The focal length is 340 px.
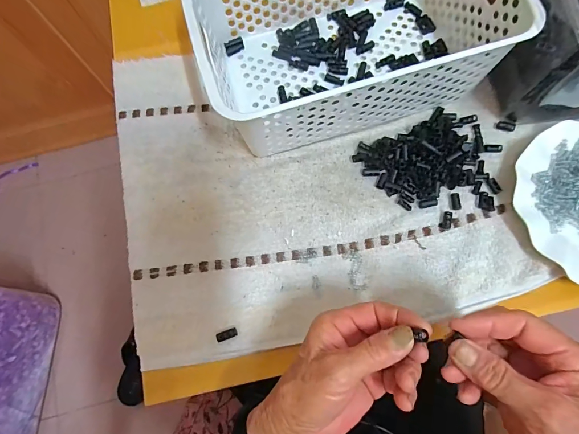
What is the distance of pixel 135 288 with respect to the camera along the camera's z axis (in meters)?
0.367

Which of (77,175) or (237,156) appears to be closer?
(237,156)

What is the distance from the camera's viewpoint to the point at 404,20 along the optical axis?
0.438 metres

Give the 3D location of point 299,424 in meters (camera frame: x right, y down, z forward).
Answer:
(0.007, 0.148, 0.241)

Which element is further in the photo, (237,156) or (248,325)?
(237,156)

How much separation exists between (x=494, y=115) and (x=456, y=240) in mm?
163

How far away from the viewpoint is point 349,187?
15.23 inches

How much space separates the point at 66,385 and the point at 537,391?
3.135 feet

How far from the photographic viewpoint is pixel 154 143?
410 mm

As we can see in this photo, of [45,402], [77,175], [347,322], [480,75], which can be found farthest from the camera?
[77,175]

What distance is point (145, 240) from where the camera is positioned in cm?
38.0

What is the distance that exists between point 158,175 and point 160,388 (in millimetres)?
229

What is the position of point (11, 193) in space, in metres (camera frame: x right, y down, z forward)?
(-0.760, -0.063, 0.924)

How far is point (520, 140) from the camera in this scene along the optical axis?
15.33 inches

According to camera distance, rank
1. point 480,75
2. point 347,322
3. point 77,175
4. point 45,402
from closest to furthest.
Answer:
point 347,322 → point 480,75 → point 45,402 → point 77,175

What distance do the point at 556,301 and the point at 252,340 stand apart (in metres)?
0.320

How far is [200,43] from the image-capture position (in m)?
0.311

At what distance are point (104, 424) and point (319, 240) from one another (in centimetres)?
75.8

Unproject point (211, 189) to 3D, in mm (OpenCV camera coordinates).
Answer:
(-91, -31, 391)

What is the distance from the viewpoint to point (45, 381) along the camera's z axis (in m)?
0.773

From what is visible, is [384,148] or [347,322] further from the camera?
[384,148]

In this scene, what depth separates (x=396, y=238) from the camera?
36.8 centimetres

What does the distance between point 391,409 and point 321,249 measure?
0.212 m
